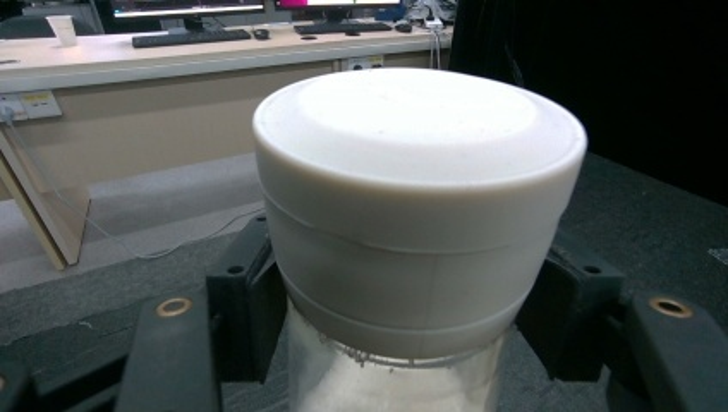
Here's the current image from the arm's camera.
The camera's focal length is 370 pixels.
Q: distance camera the spot at pixel (129, 131)
Roughly is fine.
A: about 1.3 m
Q: distance camera the spot at pixel (115, 212)
Roughly is fine.
A: about 1.8 m
Q: distance camera the spot at pixel (50, 74)
Roughly is fine.
A: about 1.1 m
Q: distance camera the spot at pixel (145, 193)
Roughly is fine.
A: about 1.9 m
